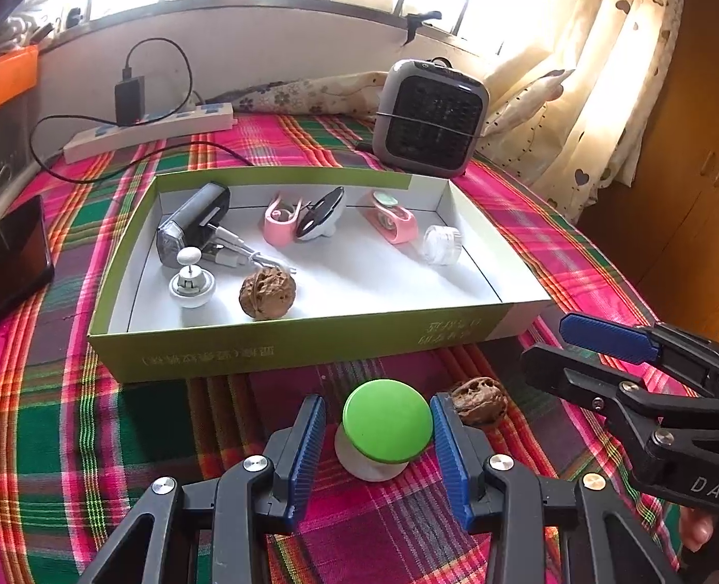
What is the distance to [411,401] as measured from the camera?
111 millimetres

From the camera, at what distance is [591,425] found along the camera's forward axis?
0.494 feet

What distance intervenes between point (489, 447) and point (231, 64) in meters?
0.582

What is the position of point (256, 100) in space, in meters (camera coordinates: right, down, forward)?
(-0.168, -0.311, 0.428)

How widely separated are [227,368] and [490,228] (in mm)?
195

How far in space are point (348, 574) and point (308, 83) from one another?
56.0 centimetres

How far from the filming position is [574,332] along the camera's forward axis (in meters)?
0.146

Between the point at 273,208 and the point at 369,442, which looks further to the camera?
the point at 273,208

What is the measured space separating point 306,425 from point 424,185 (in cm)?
22.6

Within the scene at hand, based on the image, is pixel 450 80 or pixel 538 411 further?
pixel 450 80

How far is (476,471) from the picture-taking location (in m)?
0.069

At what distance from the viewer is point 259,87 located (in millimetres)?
431

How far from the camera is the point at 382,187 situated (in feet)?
0.826

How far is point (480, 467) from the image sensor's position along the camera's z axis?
7.1 centimetres

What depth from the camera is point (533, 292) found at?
0.181 meters

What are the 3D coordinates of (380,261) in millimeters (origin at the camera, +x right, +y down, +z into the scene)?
(14, -20, 214)

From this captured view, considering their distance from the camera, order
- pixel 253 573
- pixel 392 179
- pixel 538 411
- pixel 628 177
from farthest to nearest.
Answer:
1. pixel 628 177
2. pixel 392 179
3. pixel 538 411
4. pixel 253 573

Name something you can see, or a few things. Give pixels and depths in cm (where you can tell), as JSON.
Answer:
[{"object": "tray", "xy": [293, 342], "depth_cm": 12.9}, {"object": "green-capped knob", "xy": [387, 419], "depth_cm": 10.5}, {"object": "black phone", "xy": [16, 257]}, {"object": "brown walnut", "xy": [266, 295], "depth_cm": 14.2}, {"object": "white knob", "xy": [191, 285], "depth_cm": 14.5}, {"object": "black grille", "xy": [430, 117], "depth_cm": 30.3}]
